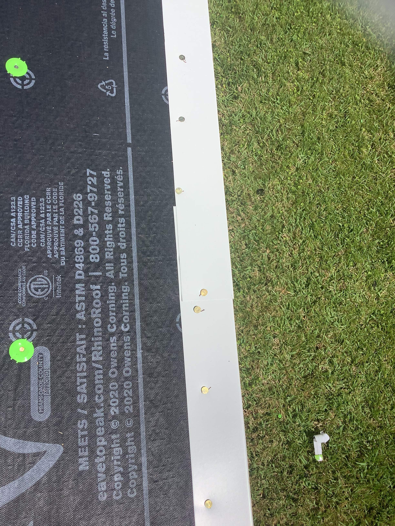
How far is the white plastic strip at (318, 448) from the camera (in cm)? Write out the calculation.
Edge pixels: (324, 432), (315, 459)
Real size ≈ 18.7 cm
Size in the image = √((324 − 315)² + (459 − 432)²) = 28 px
Focal length ≈ 470 px
Depth = focal length × real size ÷ size in the image = 470 × 18.7 ÷ 28 = 313.9 cm
